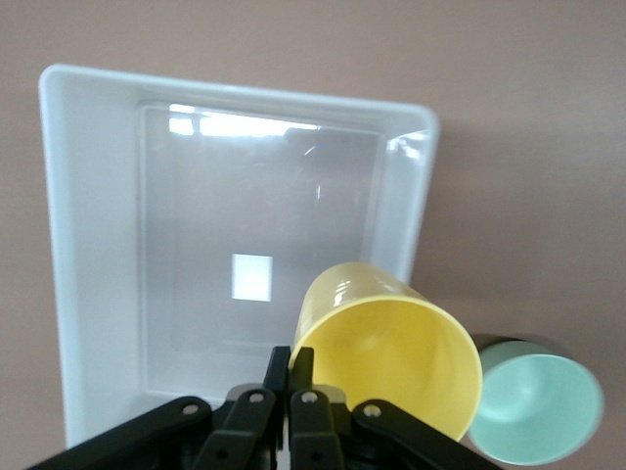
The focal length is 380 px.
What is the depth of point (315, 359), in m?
0.22
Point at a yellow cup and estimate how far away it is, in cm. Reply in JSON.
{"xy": [385, 345], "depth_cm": 22.8}
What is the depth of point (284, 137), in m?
0.33
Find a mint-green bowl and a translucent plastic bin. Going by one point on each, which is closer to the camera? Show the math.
Mint-green bowl: at (542, 401), depth ≈ 39.4 cm
Translucent plastic bin: at (202, 200), depth ≈ 34.9 cm
Compare the depths: 34.9 < 39.4
Closer: translucent plastic bin
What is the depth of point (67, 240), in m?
0.28
